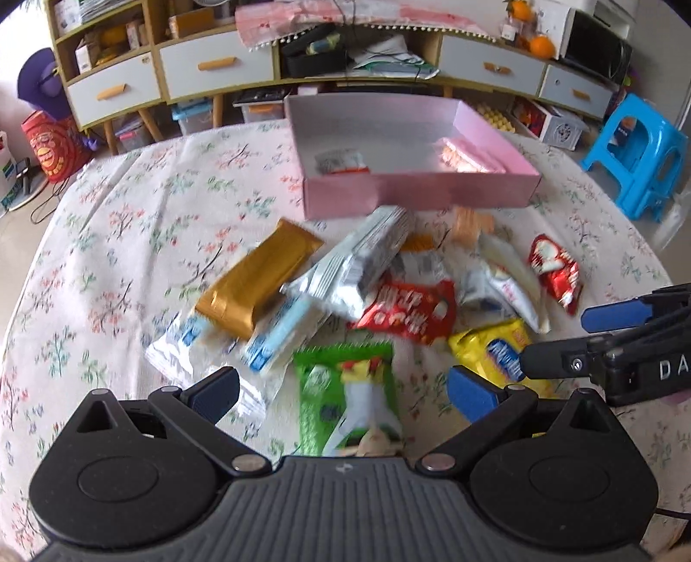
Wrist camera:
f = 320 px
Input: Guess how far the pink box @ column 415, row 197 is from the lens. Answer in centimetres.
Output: 27.2 centimeters
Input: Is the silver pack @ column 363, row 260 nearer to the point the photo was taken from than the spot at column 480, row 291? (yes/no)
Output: yes
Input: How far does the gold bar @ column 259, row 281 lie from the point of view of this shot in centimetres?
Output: 19.7 centimeters
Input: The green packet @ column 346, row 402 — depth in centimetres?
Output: 14.2 centimeters
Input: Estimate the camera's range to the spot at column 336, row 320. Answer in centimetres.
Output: 21.2 centimeters
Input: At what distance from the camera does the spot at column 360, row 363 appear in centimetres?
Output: 15.7 centimeters
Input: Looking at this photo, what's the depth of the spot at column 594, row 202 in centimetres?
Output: 33.5 centimeters
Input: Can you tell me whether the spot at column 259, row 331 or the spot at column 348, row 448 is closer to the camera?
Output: the spot at column 348, row 448
